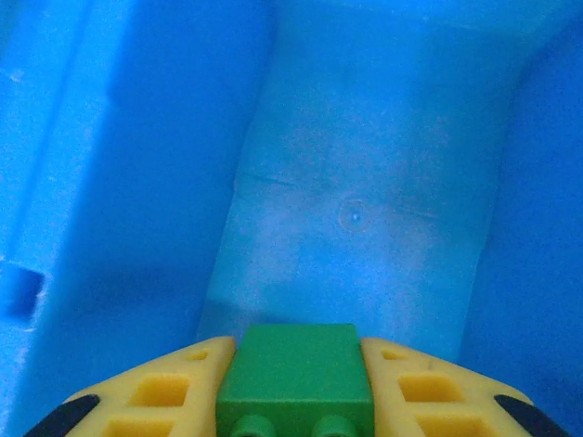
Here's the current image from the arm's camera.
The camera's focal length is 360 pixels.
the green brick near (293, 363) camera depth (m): 0.079
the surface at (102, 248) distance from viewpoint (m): 0.091
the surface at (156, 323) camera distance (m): 0.132
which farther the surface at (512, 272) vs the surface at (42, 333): surface at (512, 272)
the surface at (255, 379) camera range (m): 0.073
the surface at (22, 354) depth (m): 0.074
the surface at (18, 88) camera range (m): 0.080
